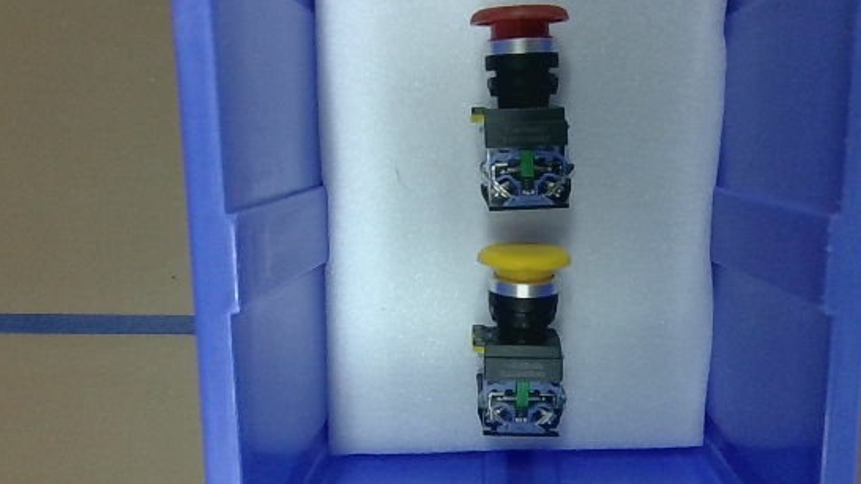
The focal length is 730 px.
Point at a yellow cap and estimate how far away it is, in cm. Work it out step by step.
Pixel: (519, 262)
Endpoints: (484, 264), (568, 264)
Size in the image = 568 - 484 = 84 px
Actual size ≈ 3.4 cm
Distance from the camera = focal length · actual size / size in the image = 730 · 3.4 / 84 = 29.5 cm
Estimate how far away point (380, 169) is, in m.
0.32
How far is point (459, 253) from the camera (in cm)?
32.5
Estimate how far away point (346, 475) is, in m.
0.32
